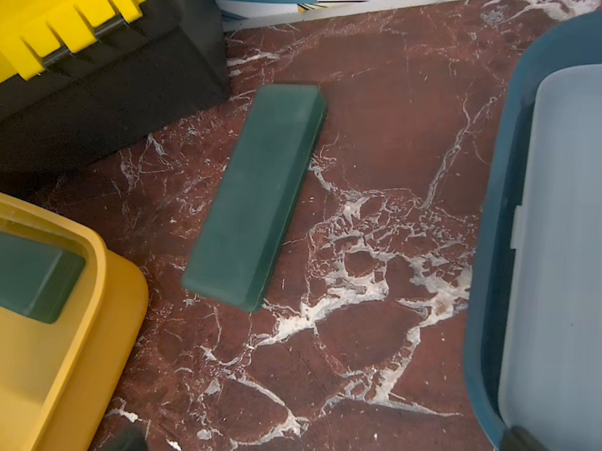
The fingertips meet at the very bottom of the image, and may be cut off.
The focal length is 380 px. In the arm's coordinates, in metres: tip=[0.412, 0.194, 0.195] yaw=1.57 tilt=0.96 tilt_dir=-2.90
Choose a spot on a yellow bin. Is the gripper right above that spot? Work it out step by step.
Yellow bin: at (22, 379)
Where the gripper would land: (409, 439)
Error right in the picture ≈ -0.369 m
Error up in the picture ≈ 0.044 m
Picture right, in the arm's axes = (cos(yaw), sin(yaw)) = (cos(1.57), sin(1.57)) = (0.001, 1.000)
Picture up, in the arm's axes = (-sin(yaw), cos(yaw)) = (-1.000, 0.001)
Move = error right · picture right + error up · picture up = -0.369 · (0.001, 1.000) + 0.044 · (-1.000, 0.001) = (-0.044, -0.369) m
New position = tip + move = (0.412, 0.194) + (-0.044, -0.369) = (0.368, -0.175) m
Distance to move = √((-0.044)² + (-0.369)²) = 0.372 m
Lined up (within 0.02 m)? 0.372 ≥ 0.02, so no
